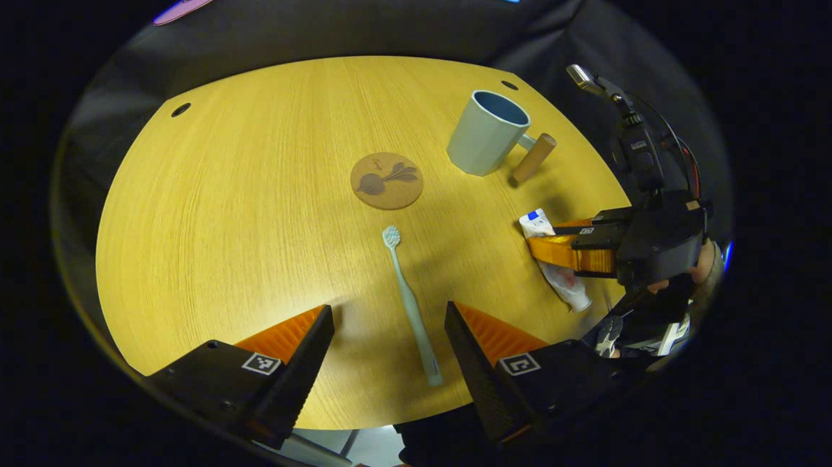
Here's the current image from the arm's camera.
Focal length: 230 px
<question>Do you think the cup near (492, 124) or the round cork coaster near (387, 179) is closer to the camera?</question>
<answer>Should be the cup.</answer>
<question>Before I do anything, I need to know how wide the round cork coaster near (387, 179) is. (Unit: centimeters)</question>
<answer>My estimate is 7.9 centimeters.</answer>
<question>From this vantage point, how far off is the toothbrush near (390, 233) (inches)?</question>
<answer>It's about 8.4 inches away.</answer>
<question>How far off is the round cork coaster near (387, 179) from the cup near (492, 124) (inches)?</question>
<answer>About 5.2 inches, straight-line.</answer>
